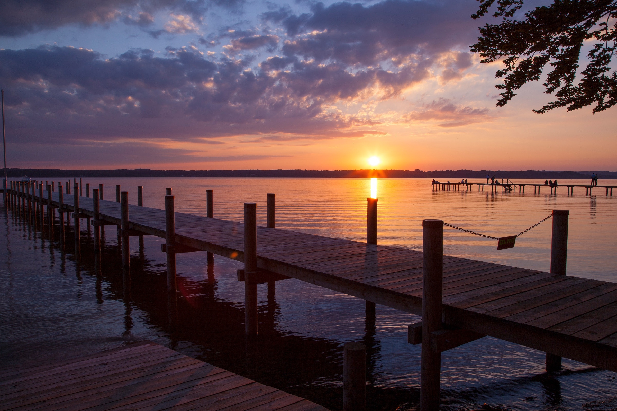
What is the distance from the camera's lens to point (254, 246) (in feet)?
24.7

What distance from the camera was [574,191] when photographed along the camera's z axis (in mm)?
69375

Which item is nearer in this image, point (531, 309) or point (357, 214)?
point (531, 309)

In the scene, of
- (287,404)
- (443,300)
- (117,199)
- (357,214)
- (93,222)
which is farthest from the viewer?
(357,214)

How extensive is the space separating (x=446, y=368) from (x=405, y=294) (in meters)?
2.53

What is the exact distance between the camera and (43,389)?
14.1 feet

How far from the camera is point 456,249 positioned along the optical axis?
17.5 meters

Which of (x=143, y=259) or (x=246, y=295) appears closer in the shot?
(x=246, y=295)

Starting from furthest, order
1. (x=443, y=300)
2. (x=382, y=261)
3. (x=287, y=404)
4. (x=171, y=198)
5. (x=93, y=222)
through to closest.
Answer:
1. (x=93, y=222)
2. (x=171, y=198)
3. (x=382, y=261)
4. (x=443, y=300)
5. (x=287, y=404)

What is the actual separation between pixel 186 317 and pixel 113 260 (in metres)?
7.81

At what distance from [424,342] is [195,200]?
47.5 metres

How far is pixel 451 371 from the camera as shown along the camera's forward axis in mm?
6594

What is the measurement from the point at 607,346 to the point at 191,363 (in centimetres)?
428

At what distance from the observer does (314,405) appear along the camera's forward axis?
3.89 metres

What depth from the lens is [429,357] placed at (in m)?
4.52

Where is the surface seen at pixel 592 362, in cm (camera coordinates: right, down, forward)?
(253, 140, 359)

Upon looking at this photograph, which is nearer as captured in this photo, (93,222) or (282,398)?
(282,398)

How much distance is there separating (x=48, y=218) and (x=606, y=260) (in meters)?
26.2

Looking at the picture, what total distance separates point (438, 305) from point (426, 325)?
0.85 feet

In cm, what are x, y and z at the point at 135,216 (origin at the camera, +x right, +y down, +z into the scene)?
(-635, 39, 1482)

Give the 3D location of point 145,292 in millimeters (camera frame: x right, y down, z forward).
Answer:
(-4485, 2415, 11141)

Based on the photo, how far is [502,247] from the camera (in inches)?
236

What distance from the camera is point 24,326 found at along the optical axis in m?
8.51
